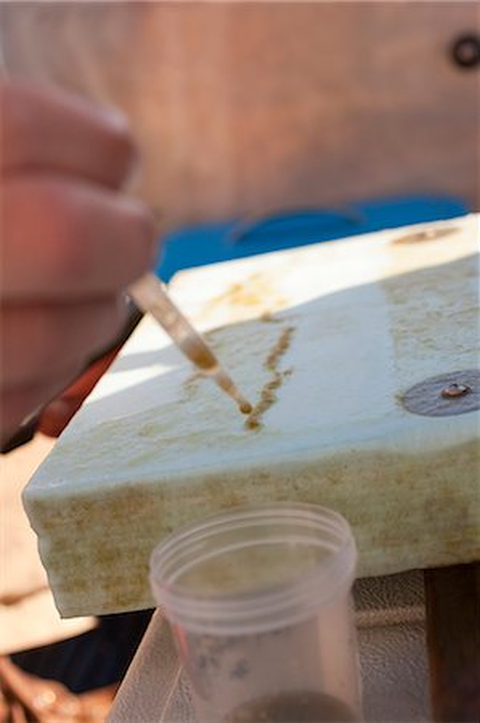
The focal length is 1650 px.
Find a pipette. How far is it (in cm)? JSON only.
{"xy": [183, 333], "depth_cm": 52.4}
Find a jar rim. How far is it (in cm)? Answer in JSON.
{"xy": [260, 598], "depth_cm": 45.8}
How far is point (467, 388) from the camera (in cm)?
55.6
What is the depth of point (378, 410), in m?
0.552
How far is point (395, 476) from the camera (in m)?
0.528
